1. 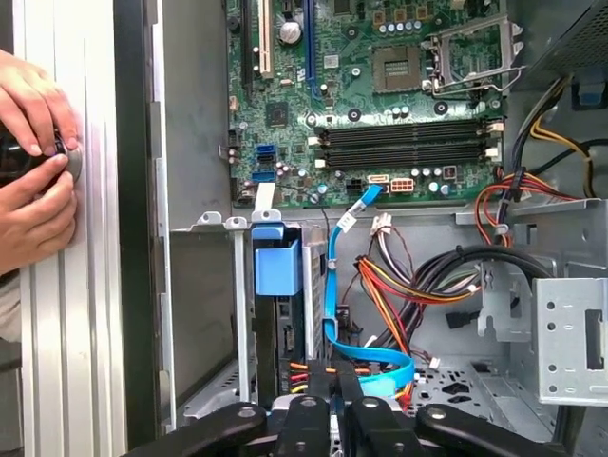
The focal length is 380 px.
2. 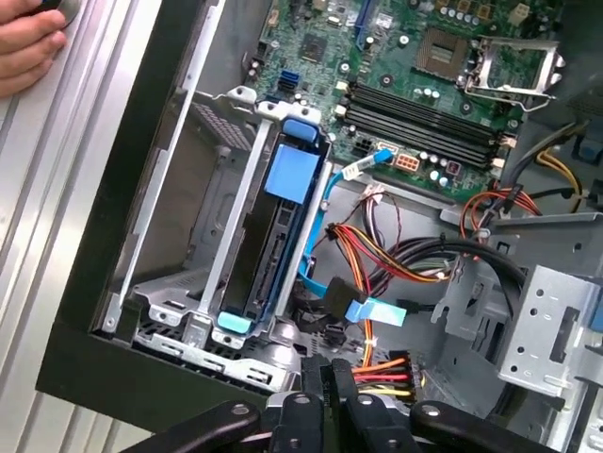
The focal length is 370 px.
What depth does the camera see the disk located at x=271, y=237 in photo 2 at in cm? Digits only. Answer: 20
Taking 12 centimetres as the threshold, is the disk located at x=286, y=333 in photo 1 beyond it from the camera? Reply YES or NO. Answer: YES
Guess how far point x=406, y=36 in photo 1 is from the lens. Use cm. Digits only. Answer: 33
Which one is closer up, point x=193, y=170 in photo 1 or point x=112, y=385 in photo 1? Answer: point x=193, y=170 in photo 1
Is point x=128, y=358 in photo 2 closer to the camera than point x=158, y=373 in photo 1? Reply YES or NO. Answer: YES
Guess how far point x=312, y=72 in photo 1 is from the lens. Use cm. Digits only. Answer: 34
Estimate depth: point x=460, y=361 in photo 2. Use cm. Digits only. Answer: 30
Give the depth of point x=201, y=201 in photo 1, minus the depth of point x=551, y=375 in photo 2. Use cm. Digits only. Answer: 13
